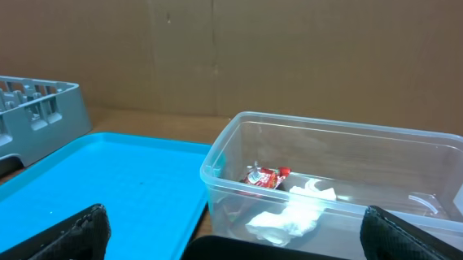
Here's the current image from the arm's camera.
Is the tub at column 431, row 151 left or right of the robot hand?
Right
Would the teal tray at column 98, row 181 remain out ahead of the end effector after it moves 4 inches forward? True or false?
True
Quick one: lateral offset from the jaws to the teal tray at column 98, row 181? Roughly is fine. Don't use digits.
Left by eight inches
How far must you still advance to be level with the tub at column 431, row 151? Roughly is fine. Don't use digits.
Nine inches
